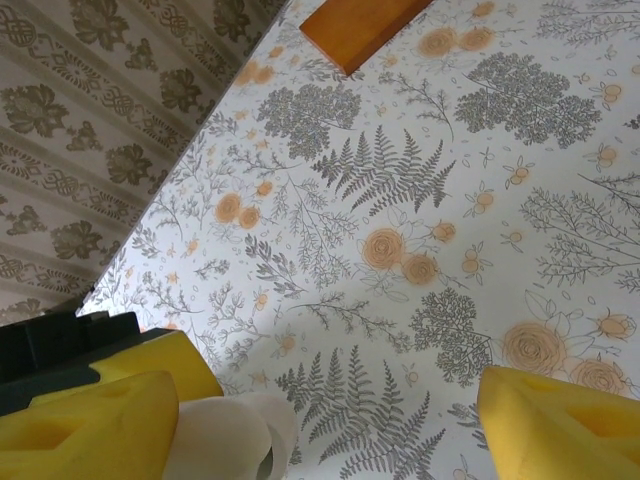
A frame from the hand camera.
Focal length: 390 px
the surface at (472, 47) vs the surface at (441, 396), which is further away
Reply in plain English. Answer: It would be the surface at (472, 47).
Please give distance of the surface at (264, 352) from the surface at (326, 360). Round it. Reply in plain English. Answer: They're about 0.07 m apart.
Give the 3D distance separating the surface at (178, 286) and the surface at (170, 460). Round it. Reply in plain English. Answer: roughly 0.42 m
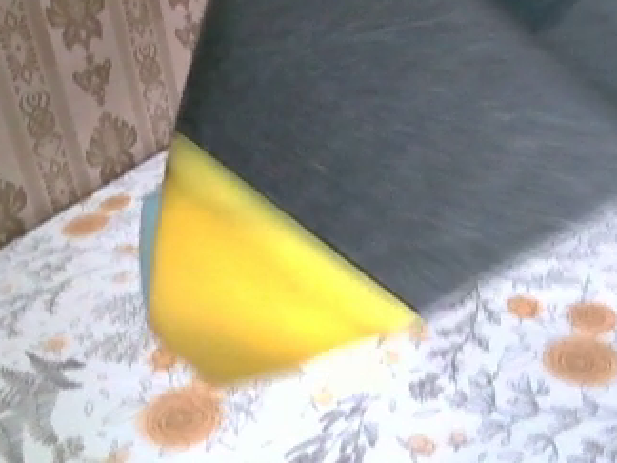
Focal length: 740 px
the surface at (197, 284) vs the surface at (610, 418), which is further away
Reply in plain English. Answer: It would be the surface at (610, 418).
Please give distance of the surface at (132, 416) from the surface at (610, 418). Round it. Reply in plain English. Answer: They're about 0.25 m apart.
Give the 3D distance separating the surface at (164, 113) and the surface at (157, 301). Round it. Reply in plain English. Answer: roughly 0.69 m
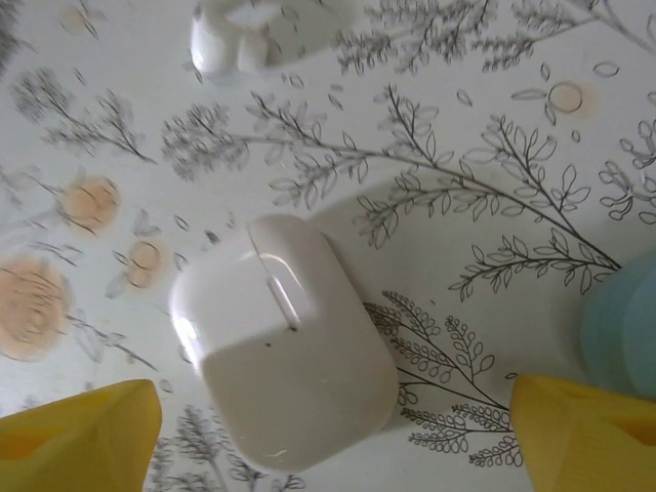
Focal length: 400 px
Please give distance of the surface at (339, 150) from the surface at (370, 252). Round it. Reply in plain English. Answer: They're about 0.03 m apart.
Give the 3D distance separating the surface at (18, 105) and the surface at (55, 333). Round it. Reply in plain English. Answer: roughly 0.08 m
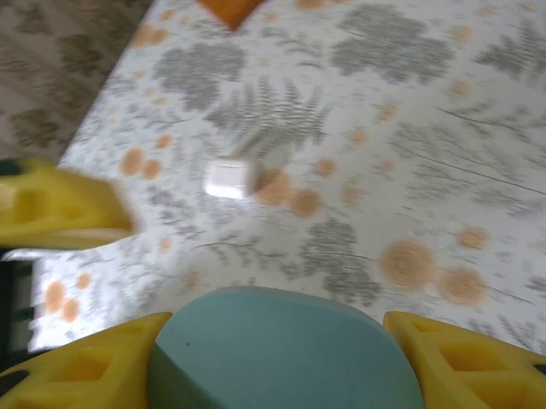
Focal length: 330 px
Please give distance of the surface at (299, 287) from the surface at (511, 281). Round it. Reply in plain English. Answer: They're about 0.16 m apart.
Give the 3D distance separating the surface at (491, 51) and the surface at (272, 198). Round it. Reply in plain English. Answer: roughly 0.24 m
